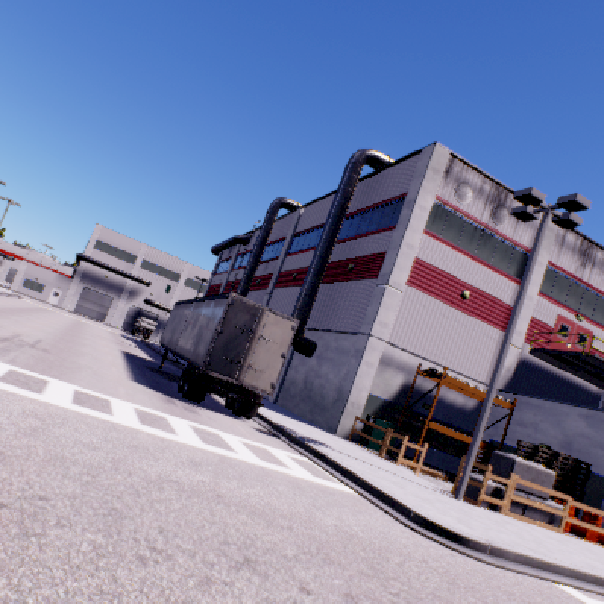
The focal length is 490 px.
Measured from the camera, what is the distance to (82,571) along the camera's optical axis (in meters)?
3.51

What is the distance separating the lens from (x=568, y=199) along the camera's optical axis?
1557cm

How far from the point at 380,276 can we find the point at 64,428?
61.3 ft

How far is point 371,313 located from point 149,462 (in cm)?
1734

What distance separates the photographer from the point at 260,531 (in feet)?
19.6

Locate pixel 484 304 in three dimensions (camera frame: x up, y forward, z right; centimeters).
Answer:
(-18, 2592, 942)

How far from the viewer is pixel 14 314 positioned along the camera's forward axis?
2629cm

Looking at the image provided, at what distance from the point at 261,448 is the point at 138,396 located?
3828 mm

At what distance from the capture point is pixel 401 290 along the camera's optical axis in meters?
23.6

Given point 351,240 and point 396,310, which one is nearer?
point 396,310

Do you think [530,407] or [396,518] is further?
[530,407]

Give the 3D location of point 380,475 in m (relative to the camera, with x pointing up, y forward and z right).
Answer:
(-4.94, 13.76, 2.19)

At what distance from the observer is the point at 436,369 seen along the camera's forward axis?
22882 mm

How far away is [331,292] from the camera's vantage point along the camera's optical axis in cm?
2872

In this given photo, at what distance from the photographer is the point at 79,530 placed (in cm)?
414

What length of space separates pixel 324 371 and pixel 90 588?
22.7 meters

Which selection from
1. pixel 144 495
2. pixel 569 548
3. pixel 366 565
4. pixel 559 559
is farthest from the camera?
pixel 569 548

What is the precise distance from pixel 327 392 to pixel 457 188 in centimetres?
1216

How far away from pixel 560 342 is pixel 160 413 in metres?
21.5

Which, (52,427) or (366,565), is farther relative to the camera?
(52,427)

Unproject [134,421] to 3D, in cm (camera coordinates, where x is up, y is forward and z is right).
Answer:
(-248, 977, -348)

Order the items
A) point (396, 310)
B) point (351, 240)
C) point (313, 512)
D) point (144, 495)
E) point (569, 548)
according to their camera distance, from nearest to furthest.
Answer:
point (144, 495)
point (313, 512)
point (569, 548)
point (396, 310)
point (351, 240)

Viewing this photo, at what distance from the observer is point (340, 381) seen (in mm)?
23869
